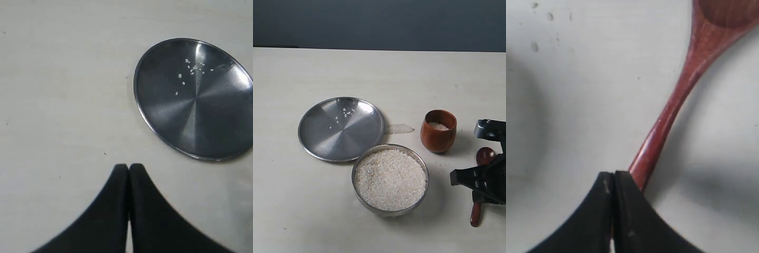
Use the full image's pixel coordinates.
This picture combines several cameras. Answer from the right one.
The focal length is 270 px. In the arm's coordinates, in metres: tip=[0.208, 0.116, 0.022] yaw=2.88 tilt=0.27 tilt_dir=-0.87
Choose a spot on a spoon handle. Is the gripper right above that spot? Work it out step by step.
Spoon handle: pixel (671, 111)
Spot straight below the gripper: (628, 162)
Offset right in the image ~ 0.023 m
Offset up in the image ~ 0.031 m
Image right, in the arm's axes = (cos(yaw), sin(yaw)) = (cos(2.88), sin(2.88)) = (-0.966, 0.259)
Image up, in the arm's axes = (-sin(yaw), cos(yaw)) = (-0.259, -0.966)
Move = offset right * image right + offset up * image up = 0.023 * (-0.966, 0.259) + 0.031 * (-0.259, -0.966) = (-0.030, -0.024) m
New position = tip + move = (0.208, 0.116) + (-0.030, -0.024) = (0.178, 0.092) m
Length of the move = sqrt((-0.030)**2 + (-0.024)**2) = 0.038 m
Lined up (within 0.02 m)? 0.038 >= 0.02, so no
